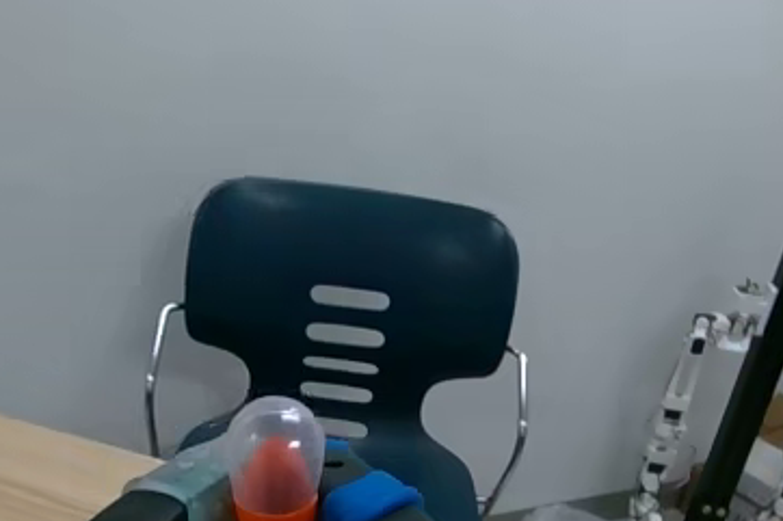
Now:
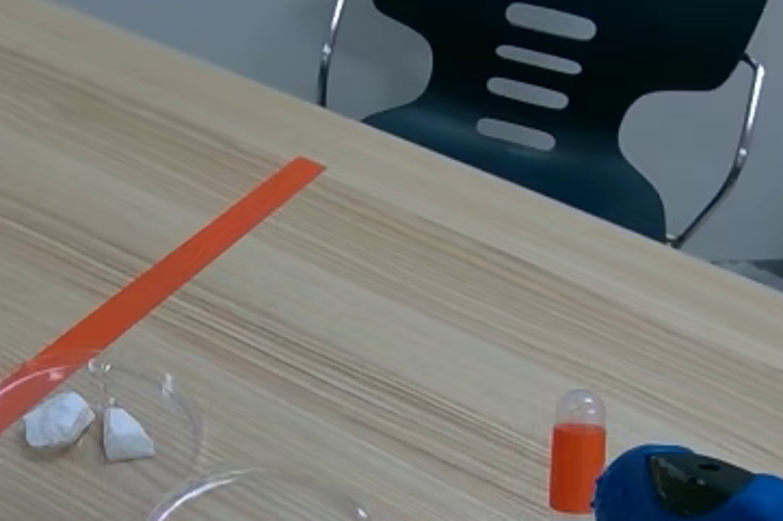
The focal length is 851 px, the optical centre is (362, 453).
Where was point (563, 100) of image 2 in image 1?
[368, 395]
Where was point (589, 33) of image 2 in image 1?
[379, 341]
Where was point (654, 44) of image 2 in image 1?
[433, 345]
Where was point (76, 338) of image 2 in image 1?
out of view
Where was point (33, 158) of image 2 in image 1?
out of view
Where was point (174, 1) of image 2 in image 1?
[7, 345]
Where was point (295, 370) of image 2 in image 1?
out of view
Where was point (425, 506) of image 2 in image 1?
out of view
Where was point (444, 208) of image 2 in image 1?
out of view
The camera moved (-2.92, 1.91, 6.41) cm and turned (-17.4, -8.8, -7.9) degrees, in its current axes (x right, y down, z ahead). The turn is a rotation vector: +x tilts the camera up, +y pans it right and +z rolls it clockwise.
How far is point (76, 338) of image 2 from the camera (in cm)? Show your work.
In image 1: out of view, so can't triangulate
Depth by eye ≈ 37.7 cm
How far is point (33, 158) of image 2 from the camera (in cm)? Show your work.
In image 1: out of view, so can't triangulate
Depth by eye ≈ 46.3 cm
